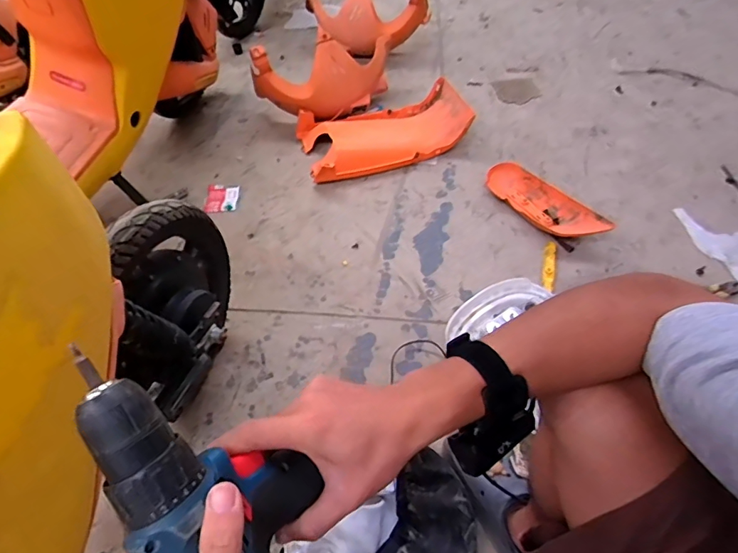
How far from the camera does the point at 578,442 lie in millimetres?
369

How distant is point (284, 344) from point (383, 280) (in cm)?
26.5

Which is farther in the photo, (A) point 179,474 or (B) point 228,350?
(B) point 228,350

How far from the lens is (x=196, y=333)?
674 mm

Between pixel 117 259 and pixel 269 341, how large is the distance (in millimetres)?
407

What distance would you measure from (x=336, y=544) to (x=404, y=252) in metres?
0.634

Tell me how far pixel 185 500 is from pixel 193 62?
1312 mm

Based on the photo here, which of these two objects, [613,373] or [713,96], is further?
[713,96]

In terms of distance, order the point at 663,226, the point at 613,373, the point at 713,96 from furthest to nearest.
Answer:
the point at 713,96
the point at 663,226
the point at 613,373

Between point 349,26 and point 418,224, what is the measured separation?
0.960 metres

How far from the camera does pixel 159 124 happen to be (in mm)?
1443

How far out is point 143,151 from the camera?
1.392m

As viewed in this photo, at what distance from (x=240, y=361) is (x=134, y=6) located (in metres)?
0.799

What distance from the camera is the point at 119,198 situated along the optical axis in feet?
3.709

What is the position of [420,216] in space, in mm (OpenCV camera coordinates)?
(132, -154, 1174)

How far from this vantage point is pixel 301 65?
1586mm

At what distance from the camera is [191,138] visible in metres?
1.440

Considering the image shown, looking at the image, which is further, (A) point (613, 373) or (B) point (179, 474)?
(A) point (613, 373)

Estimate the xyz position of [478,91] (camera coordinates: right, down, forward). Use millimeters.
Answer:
(371, -629, 1560)

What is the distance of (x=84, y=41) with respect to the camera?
0.943 metres

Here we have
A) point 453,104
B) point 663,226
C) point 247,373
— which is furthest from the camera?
point 453,104

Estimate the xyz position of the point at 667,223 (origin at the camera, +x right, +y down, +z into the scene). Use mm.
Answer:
(746, -132, 1155)

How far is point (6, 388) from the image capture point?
325 millimetres
